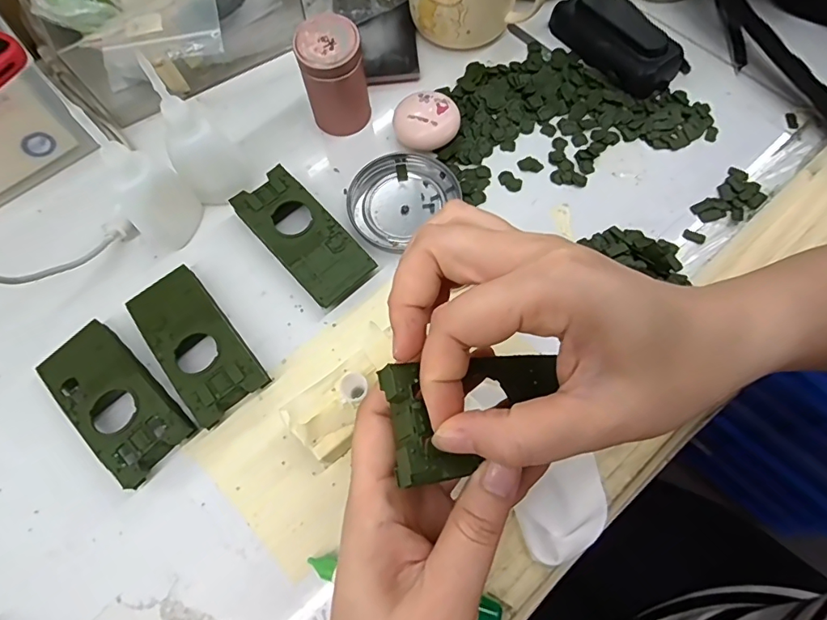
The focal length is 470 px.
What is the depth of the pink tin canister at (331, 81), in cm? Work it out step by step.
Opposite edges: (322, 13), (340, 136)
Actual size: about 9.0 cm
Size in the image = sqrt((340 - 322)^2 + (136 - 13)^2) = 124 px
Distance = focal length * actual size / size in the image = 470 * 9.0 / 124 = 34.1 cm
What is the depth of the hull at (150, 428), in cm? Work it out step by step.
Opposite edges: (62, 344), (161, 459)
Actual size: about 9.3 cm
Size in the image = sqrt((161 - 62)^2 + (459 - 344)^2) = 152 px
Distance = focal length * actual size / size in the image = 470 * 9.3 / 152 = 28.8 cm
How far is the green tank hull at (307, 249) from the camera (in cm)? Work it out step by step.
Opposite edges: (243, 190), (344, 299)
Actual size: about 10.2 cm
Size in the image = sqrt((344 - 243)^2 + (299 - 190)^2) = 149 px
Distance = focal length * actual size / size in the image = 470 * 10.2 / 149 = 32.2 cm
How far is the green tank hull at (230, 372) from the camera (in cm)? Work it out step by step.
Opposite edges: (152, 284), (236, 403)
Actual size: about 9.2 cm
Size in the image = sqrt((236 - 152)^2 + (403 - 284)^2) = 146 px
Distance = focal length * actual size / size in the image = 470 * 9.2 / 146 = 29.6 cm
